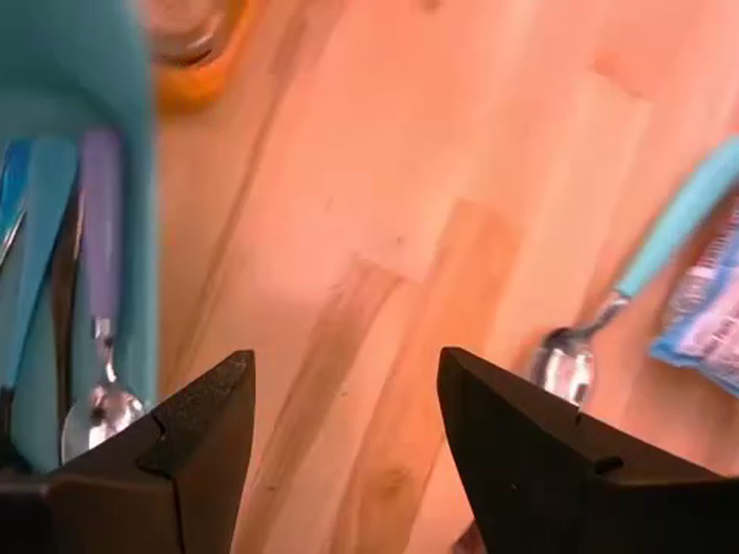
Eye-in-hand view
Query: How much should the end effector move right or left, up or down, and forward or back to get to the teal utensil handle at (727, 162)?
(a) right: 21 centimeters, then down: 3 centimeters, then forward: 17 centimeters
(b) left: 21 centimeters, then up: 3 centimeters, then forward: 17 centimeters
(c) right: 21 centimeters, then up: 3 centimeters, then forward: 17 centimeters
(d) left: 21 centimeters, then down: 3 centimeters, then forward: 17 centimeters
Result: (c)
